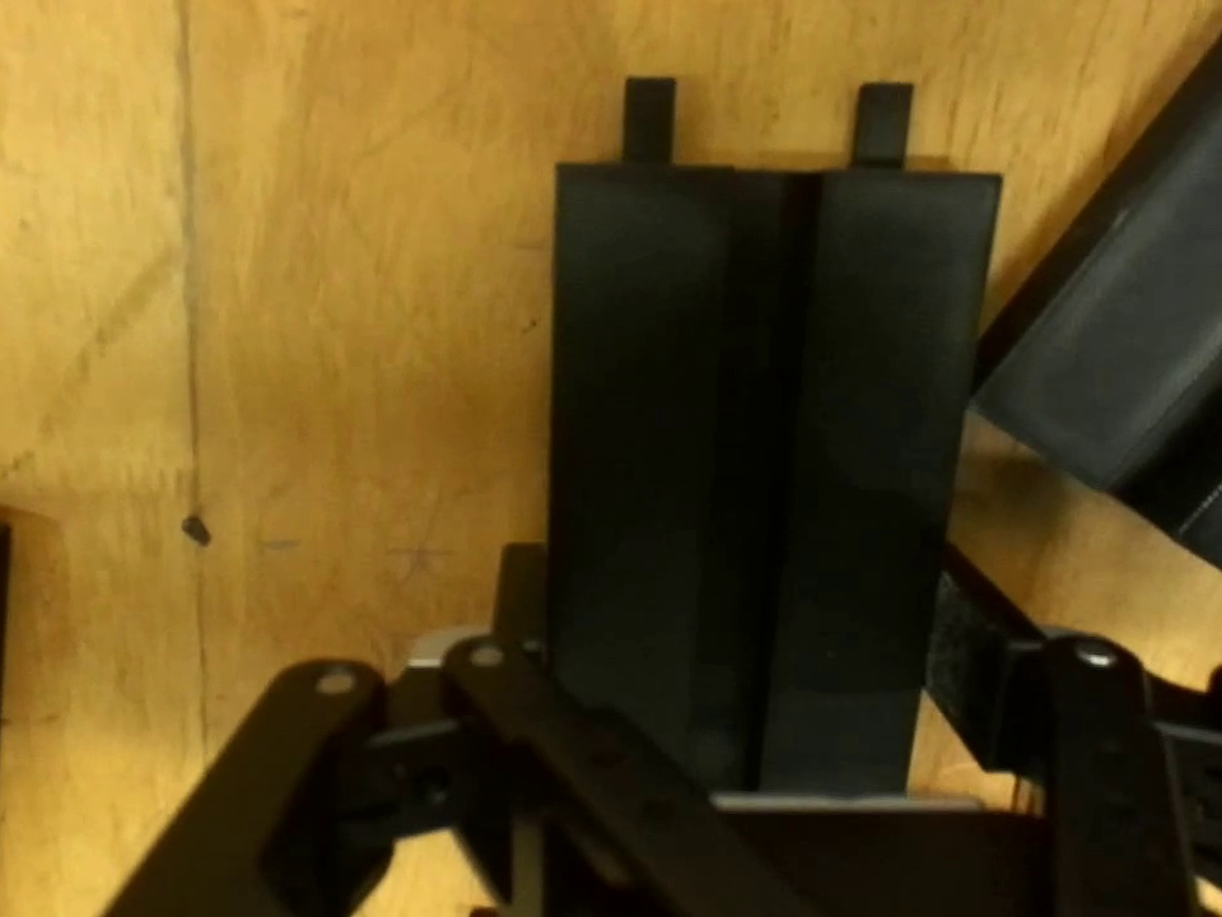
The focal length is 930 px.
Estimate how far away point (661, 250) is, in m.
0.128
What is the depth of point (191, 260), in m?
0.162
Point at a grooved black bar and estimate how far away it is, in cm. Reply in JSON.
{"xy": [906, 224], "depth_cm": 12.5}
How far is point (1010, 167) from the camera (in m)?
0.144
